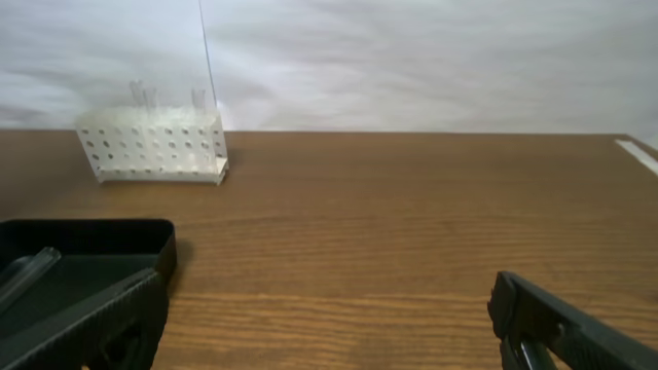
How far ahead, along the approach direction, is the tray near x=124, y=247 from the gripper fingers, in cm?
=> 20.1 centimeters
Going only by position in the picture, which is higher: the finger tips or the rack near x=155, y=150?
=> the rack near x=155, y=150
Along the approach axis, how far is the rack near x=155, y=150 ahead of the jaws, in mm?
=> 351 millimeters
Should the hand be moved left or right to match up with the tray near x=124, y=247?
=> left
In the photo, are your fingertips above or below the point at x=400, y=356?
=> above
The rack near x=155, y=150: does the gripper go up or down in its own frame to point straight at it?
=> down
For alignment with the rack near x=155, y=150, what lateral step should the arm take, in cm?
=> left 24.2 centimeters
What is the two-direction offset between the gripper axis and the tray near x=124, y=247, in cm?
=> left 21.5 centimeters, then down 14.6 centimeters
